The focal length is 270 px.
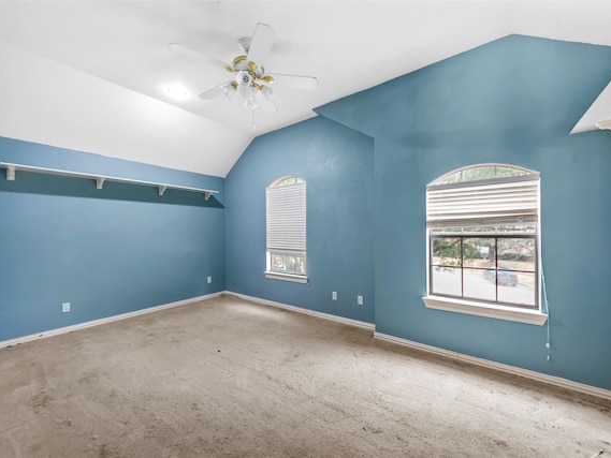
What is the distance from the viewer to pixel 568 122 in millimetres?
2304

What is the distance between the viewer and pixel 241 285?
17.7ft

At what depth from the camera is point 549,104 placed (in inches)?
93.2

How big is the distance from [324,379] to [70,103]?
4.14 meters

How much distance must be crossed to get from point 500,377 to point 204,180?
203 inches

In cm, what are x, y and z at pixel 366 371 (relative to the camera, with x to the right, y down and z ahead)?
(59, 137, 263)

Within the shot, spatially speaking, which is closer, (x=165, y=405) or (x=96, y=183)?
(x=165, y=405)

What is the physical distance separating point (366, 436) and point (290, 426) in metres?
0.53

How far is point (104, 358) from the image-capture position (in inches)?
115

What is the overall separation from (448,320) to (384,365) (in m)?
0.83

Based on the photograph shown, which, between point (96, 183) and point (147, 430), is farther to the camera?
point (96, 183)

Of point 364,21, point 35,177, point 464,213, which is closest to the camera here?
point 364,21

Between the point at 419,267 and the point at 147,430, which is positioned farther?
the point at 419,267

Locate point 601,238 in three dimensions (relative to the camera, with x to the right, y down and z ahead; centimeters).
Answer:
(240, 8, 220)

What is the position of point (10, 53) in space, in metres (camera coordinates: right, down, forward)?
(-2.77, -1.65, 2.59)

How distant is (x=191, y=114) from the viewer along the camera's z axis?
4.07m

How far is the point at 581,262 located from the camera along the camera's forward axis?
2.27 metres

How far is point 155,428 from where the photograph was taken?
1926mm

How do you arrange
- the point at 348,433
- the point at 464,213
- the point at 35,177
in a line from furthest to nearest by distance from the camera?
the point at 35,177 > the point at 464,213 > the point at 348,433

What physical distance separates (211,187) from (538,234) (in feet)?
16.3

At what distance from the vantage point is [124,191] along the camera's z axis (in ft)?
14.1

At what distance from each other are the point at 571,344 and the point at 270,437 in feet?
8.44

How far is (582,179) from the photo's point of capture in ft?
7.41
